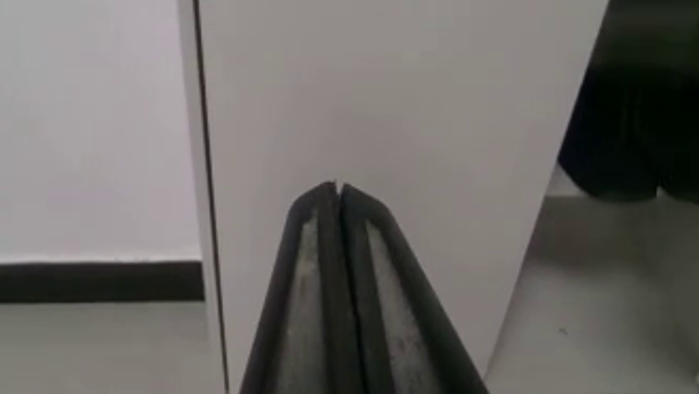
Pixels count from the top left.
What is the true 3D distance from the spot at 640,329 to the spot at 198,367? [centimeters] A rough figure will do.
approximately 51 centimeters

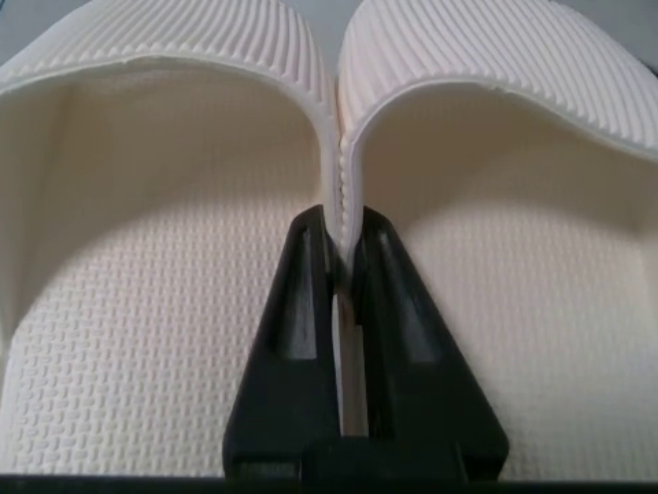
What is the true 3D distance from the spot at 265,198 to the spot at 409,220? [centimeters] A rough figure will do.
approximately 6 centimeters

